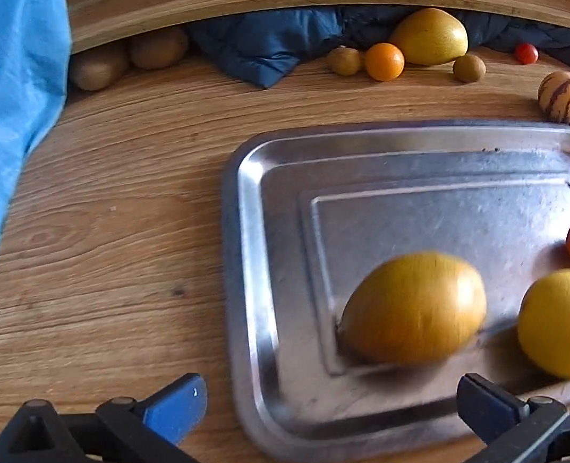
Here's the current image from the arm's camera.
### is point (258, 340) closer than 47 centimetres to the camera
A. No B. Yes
B. Yes

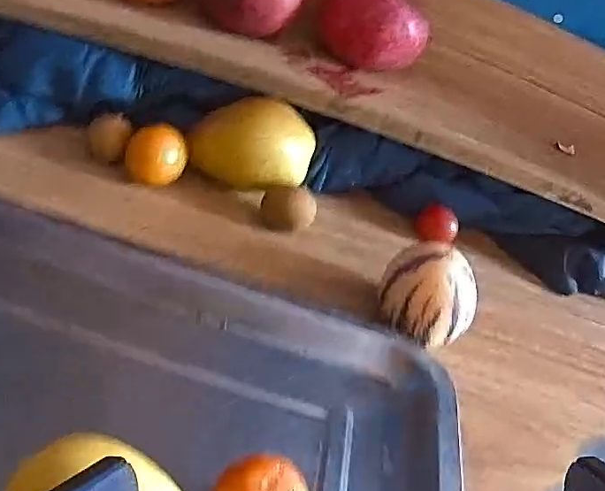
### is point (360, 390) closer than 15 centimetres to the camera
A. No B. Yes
A. No

